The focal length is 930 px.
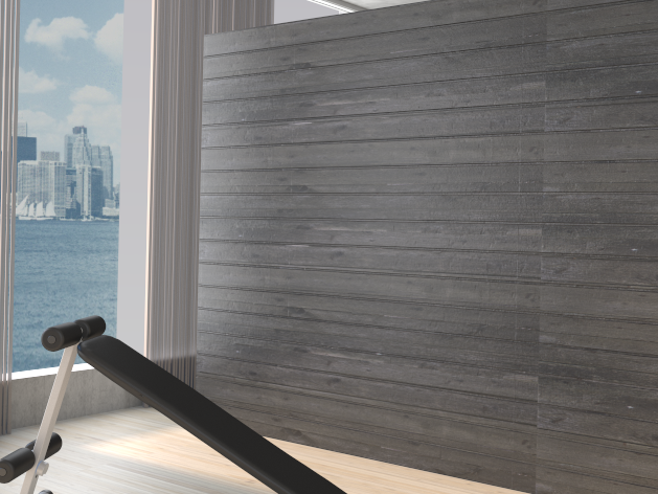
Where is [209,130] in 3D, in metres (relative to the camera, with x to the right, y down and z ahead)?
(-0.66, -0.64, 5.06)

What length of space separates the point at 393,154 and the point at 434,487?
1.51 meters

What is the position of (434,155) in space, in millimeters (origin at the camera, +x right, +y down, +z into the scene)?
(477, -415, 4234)

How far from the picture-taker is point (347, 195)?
14.8ft

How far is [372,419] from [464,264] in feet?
2.91

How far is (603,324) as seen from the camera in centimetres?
379

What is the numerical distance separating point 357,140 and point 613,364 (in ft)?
5.15

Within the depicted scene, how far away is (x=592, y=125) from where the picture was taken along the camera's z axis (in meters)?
3.81

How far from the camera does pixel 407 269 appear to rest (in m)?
4.32

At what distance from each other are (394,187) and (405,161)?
0.43 feet

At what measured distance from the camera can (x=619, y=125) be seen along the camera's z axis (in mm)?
3746

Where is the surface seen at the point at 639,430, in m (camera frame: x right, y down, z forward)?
(1.21, 0.72, 3.71)

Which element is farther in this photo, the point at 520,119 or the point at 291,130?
the point at 291,130

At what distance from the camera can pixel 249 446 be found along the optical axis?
10.4 feet

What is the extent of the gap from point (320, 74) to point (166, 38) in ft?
4.34

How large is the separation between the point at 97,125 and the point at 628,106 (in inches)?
1241

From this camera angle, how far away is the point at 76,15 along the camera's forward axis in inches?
1301

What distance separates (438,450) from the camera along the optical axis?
13.9 ft

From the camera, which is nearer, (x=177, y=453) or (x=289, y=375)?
(x=177, y=453)

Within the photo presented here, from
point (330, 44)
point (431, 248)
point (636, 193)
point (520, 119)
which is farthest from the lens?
point (330, 44)

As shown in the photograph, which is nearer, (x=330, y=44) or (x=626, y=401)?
(x=626, y=401)

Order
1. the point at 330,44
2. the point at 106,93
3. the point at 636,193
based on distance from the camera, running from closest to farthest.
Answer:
the point at 636,193 < the point at 330,44 < the point at 106,93

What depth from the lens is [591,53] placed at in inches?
150
